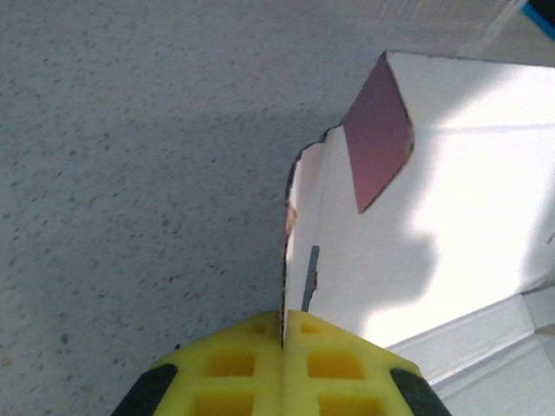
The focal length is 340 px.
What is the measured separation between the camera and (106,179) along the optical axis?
0.230 metres

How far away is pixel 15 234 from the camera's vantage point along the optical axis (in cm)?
19.8

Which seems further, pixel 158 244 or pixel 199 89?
pixel 199 89

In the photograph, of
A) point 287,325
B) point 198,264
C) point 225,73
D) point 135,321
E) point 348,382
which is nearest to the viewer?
point 348,382

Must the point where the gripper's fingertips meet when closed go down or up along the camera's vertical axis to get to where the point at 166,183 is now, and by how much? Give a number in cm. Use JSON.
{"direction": "up", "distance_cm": 5.2}

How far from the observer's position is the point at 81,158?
0.234 meters

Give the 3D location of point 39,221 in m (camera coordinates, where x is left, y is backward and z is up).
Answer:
(0.146, -0.205, -0.009)

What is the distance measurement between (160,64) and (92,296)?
0.207 meters

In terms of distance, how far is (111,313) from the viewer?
190mm

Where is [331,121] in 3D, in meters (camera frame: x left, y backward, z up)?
(-0.051, -0.315, 0.080)

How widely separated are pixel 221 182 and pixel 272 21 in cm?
22.8

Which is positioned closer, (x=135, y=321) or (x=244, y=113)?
(x=135, y=321)

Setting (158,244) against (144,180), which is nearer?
(158,244)

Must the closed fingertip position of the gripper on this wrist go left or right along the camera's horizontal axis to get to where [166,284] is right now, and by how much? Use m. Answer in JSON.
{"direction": "left", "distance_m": 0.069}

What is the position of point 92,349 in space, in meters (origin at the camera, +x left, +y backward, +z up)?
(0.099, -0.179, -0.076)

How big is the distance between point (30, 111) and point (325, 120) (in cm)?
23.5

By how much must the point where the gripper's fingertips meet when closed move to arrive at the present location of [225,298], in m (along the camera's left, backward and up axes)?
(0.034, -0.117, -0.022)

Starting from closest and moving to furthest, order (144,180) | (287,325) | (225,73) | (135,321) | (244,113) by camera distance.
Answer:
(287,325) → (135,321) → (144,180) → (244,113) → (225,73)

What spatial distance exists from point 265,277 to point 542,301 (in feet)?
0.705

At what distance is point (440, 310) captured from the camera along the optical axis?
217 mm

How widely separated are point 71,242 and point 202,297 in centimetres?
8.7

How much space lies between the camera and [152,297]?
0.200 m

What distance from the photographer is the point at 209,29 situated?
1.112ft

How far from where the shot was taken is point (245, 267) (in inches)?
8.80

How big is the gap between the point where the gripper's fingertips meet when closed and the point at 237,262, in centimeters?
13.4

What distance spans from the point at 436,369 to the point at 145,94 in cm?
29.6

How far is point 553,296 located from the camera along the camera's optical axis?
25.8cm
